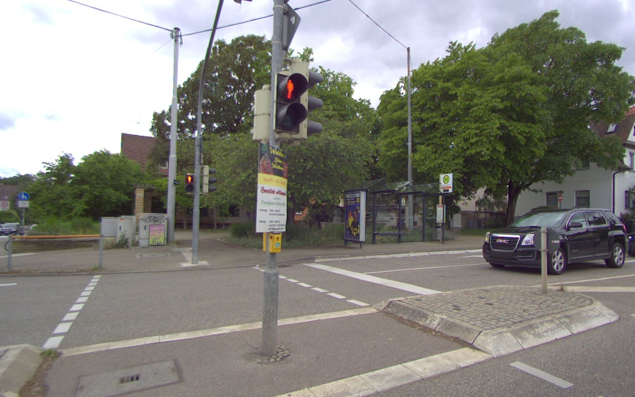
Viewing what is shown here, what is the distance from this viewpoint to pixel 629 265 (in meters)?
9.79

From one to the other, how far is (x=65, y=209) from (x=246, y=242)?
1390cm

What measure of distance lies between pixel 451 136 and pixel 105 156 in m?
23.4

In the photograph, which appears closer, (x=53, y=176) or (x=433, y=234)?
(x=433, y=234)

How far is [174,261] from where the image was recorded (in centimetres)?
1113

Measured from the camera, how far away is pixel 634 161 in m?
30.2

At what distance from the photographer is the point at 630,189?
28486 mm

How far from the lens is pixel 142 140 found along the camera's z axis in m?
44.6

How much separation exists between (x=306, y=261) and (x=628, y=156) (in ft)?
109

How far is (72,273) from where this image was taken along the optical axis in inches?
372

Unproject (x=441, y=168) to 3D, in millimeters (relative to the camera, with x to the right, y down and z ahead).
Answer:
(7271, -1697, 20717)

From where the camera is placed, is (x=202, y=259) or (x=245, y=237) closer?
(x=202, y=259)

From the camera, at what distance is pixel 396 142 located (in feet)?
73.1

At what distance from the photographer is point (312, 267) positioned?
32.7 feet

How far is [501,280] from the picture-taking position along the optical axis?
24.7 ft

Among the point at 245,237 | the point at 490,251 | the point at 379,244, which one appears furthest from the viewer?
the point at 245,237

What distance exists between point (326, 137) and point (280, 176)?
32.9 feet

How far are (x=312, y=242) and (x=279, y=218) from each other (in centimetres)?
1187

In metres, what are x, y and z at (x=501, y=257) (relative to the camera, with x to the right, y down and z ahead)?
(4.83, 1.49, 9.19)

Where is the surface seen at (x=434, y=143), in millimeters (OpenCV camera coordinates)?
(7298, -3282, 22012)

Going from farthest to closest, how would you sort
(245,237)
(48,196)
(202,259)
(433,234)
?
(48,196) > (433,234) > (245,237) > (202,259)

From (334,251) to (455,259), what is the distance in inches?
160

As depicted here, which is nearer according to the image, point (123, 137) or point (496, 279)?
point (496, 279)
